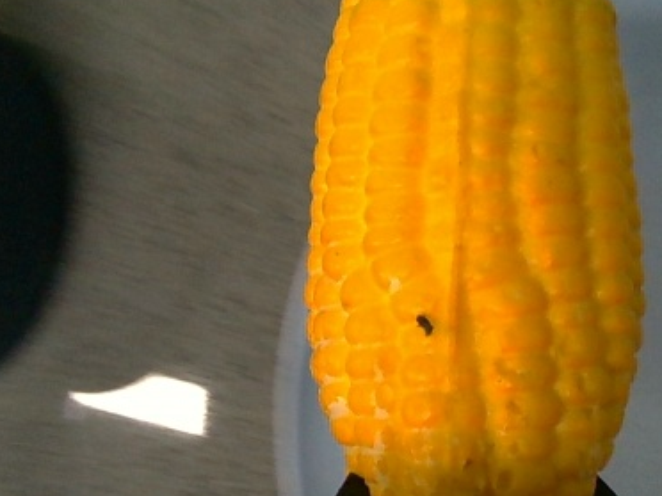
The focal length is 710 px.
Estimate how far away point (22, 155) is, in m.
0.25
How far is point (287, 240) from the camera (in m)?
0.22
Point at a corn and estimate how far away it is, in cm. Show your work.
Pixel: (472, 290)
Edge pixels: (308, 326), (639, 326)
Size in pixels = 639 - 308 = 331 px
Actual size ≈ 3.8 cm
Distance from the camera = focal length × actual size / size in pixels = 710 × 3.8 / 331 = 8.2 cm
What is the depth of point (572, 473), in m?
0.07
